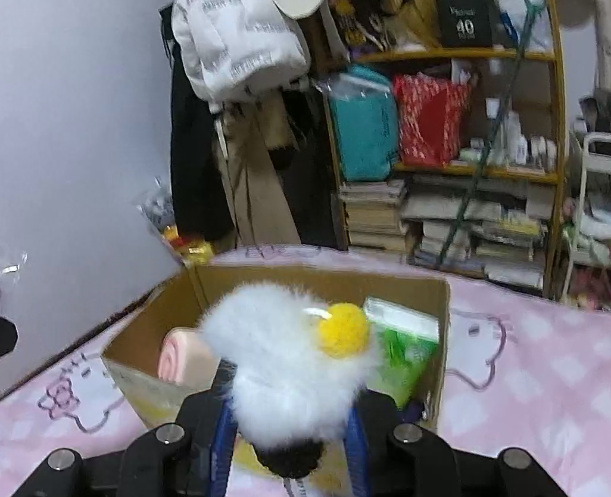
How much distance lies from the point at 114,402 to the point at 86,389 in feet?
0.231

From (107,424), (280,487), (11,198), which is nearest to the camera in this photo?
(280,487)

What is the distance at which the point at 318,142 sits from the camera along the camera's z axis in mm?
1246

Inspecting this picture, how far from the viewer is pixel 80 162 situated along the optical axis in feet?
3.304

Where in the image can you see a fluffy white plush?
(290, 350)

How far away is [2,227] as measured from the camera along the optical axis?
0.828m

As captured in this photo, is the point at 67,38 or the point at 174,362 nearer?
the point at 174,362

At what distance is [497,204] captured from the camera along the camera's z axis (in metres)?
0.979

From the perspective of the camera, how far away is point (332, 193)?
47.98 inches

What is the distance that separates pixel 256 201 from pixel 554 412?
3.494ft

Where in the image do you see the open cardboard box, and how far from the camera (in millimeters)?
(439, 350), 219 millimeters

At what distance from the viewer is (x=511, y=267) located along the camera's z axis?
984 millimetres

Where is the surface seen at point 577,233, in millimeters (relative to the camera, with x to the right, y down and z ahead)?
(650, -47, 699)

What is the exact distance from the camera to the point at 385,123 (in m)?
0.961

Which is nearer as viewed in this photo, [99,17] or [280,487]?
[280,487]

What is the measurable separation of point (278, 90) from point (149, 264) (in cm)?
77.1

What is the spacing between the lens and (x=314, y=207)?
127.5 centimetres

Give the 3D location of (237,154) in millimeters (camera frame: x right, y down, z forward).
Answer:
(-208, -295, 1106)

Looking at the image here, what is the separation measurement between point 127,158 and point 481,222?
115.7 centimetres
